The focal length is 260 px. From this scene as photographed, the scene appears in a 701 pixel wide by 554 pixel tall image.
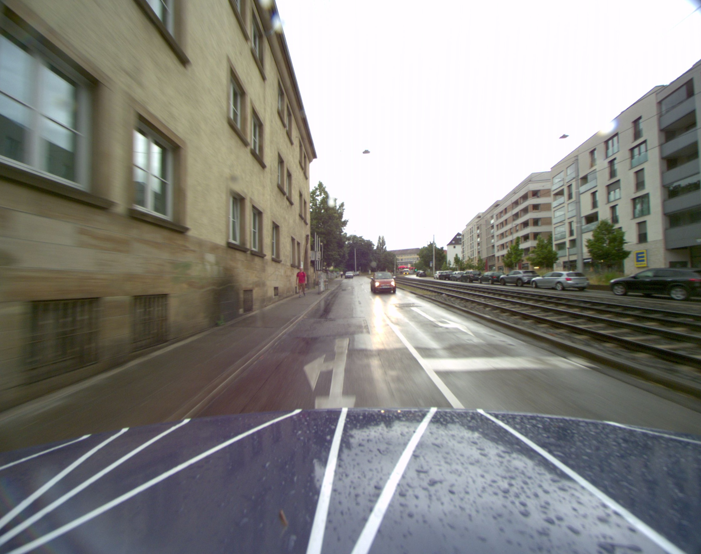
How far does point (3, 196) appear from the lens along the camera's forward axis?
274 centimetres

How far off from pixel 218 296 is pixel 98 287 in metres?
3.43

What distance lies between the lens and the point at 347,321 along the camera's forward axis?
8.45m

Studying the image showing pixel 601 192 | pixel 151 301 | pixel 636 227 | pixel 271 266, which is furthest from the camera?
pixel 601 192

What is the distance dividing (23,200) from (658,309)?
15.4 metres

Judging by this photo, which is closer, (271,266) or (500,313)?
(500,313)

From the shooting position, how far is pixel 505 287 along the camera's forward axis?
60.2 ft

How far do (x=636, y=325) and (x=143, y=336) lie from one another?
11134 millimetres

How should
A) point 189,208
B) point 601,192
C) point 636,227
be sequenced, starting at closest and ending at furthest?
point 189,208 < point 636,227 < point 601,192

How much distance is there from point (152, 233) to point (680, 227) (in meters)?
40.4

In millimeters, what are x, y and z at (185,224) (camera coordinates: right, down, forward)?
(-3711, -1191, 5842)

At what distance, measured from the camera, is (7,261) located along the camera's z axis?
9.07 ft

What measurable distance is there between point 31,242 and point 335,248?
36702 millimetres

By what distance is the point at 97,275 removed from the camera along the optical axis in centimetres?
376

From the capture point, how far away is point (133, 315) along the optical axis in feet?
14.5

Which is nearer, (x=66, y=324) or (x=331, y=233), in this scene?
(x=66, y=324)

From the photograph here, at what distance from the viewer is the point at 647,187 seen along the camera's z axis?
28314mm

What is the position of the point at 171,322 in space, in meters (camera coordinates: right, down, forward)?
(-3.66, 0.92, 5.30)

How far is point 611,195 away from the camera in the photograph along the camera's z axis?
33.1 meters

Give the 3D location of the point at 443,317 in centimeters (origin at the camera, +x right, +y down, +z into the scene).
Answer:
(295, 129, 849)

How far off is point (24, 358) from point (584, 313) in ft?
40.1

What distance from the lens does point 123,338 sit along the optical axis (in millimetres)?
4186

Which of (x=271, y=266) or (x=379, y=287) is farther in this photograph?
(x=379, y=287)
